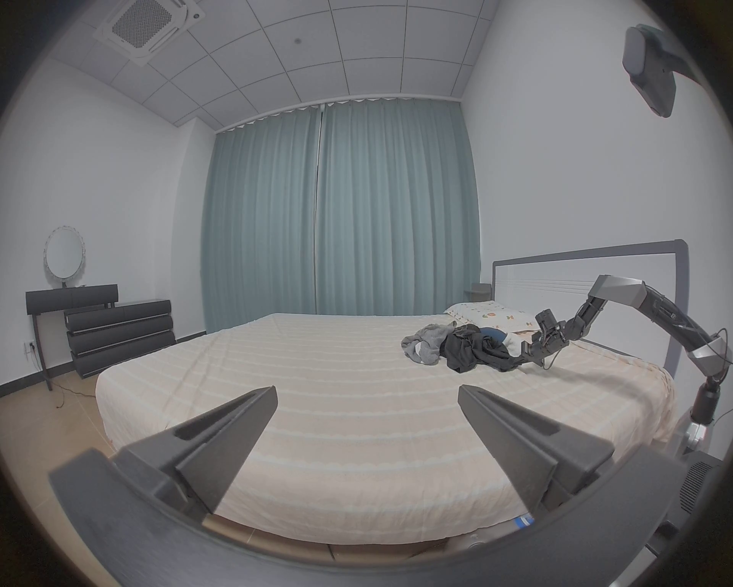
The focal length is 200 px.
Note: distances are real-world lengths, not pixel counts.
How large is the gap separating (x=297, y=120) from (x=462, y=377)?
9.614 ft

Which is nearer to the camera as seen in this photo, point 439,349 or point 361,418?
point 361,418

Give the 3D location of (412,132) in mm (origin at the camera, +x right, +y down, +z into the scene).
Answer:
(517, -1773, 1787)

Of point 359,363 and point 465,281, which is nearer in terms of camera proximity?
point 359,363

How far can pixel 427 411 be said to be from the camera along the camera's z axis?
1.366 feet

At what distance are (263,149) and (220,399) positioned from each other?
267.4cm

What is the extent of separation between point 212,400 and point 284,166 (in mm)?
2355

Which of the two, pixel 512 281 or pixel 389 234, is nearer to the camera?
pixel 512 281

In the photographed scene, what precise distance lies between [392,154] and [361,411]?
2251 millimetres

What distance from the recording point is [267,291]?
2047 millimetres

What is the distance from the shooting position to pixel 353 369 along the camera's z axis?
65.1cm

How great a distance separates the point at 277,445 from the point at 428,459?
0.28 meters

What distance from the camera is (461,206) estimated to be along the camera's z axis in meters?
1.83

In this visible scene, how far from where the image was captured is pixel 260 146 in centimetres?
192.5

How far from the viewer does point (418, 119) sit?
176.5 cm

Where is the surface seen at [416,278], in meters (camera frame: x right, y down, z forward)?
(0.506, -0.148, 1.915)

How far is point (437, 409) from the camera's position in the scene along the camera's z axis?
1.373ft

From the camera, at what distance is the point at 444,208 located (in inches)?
72.52

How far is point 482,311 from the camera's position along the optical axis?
115.0 cm

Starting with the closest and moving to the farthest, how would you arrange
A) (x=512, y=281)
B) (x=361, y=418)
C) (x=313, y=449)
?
(x=313, y=449), (x=361, y=418), (x=512, y=281)

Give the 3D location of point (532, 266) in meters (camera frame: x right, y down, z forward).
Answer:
(1.082, -0.169, 1.042)

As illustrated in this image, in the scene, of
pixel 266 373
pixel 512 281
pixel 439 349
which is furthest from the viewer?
pixel 512 281

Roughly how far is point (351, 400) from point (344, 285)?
5.094ft
